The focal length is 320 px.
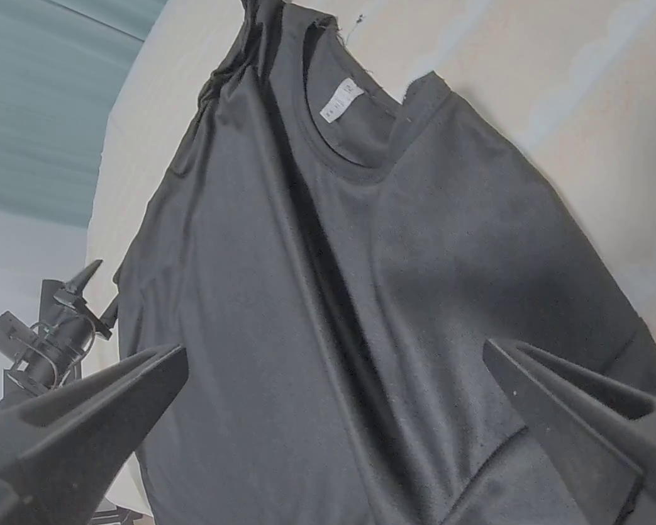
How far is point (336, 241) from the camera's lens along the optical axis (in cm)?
19.3

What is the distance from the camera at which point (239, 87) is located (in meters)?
0.270

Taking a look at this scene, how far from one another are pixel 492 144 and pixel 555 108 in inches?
1.33

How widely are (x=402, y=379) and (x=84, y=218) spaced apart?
8.997 ft

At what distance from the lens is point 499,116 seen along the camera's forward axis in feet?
0.427

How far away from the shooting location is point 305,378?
0.652 ft

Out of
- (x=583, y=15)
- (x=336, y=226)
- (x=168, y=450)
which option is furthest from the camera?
(x=168, y=450)

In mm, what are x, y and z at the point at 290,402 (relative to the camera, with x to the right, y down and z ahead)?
(-23, 91, 208)

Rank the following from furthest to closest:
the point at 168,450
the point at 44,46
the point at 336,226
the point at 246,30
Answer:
the point at 44,46 > the point at 168,450 > the point at 246,30 > the point at 336,226

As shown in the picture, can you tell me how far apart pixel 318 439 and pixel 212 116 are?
0.316 metres

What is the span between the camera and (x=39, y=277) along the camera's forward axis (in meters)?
1.852

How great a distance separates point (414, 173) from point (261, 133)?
0.472ft

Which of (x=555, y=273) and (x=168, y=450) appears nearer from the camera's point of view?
(x=555, y=273)

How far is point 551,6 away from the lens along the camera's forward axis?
10.6cm

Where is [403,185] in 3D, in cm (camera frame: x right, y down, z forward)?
(3.8, -3.8, 15.7)

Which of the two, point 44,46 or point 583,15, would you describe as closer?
point 583,15

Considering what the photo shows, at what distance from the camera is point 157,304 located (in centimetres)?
37.7

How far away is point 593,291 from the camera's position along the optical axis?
9.9 cm

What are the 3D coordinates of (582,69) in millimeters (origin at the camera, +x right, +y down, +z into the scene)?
(113, -77, 102)

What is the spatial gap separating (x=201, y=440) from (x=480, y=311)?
0.911 feet

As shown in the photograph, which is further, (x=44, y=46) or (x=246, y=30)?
(x=44, y=46)

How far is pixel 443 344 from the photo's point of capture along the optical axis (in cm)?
14.1

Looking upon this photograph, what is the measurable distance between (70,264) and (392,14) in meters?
2.723
